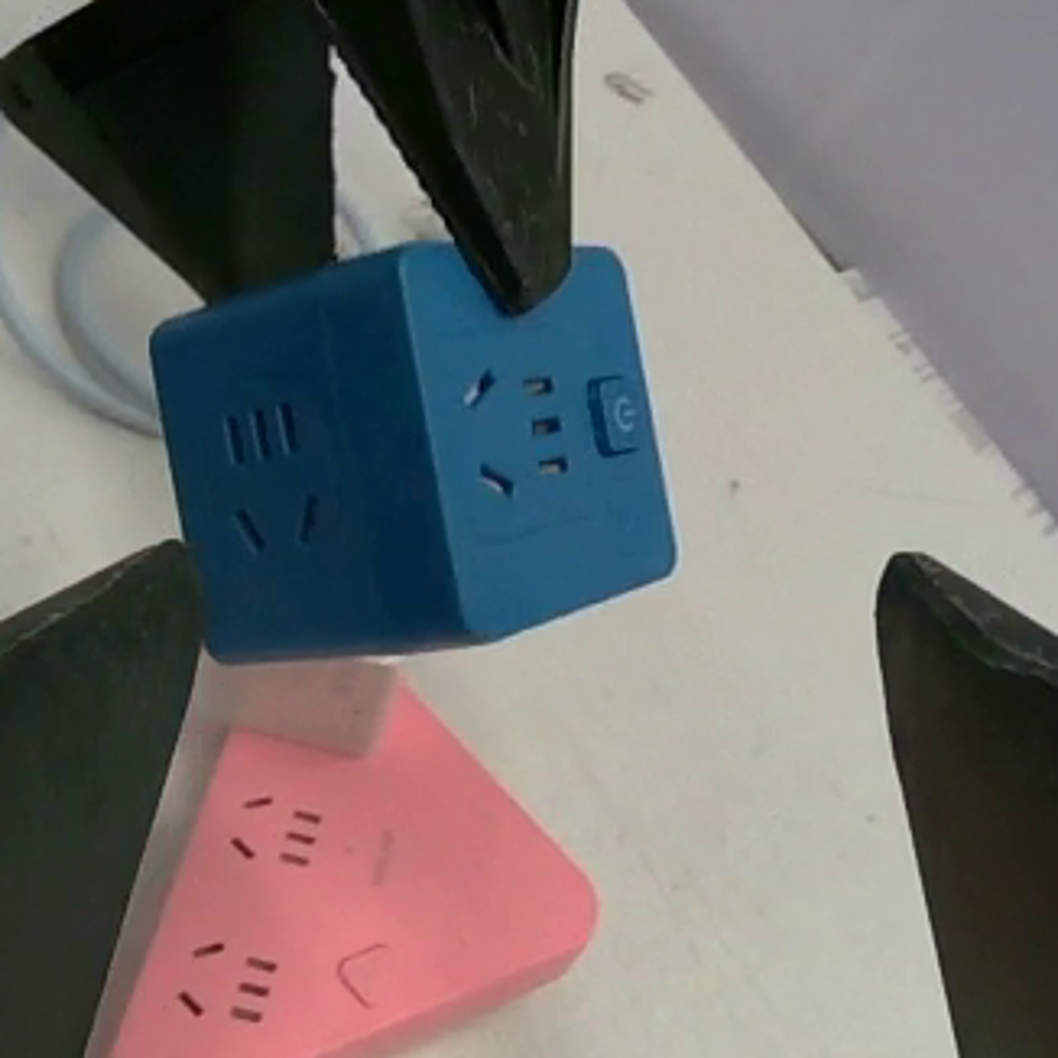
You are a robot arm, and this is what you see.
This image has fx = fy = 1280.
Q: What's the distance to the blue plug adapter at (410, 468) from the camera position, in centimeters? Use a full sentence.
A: From the viewpoint of this photo, the blue plug adapter at (410, 468) is 17.9 cm away.
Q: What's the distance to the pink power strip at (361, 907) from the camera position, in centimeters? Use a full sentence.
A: From the viewpoint of this photo, the pink power strip at (361, 907) is 34.4 cm away.
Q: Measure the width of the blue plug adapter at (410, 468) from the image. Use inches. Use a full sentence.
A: Measured across, the blue plug adapter at (410, 468) comes to 3.0 in.
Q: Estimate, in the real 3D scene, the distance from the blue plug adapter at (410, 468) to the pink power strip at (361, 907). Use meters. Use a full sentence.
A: The estimated distance from the pink power strip at (361, 907) to the blue plug adapter at (410, 468) is 0.208 m.
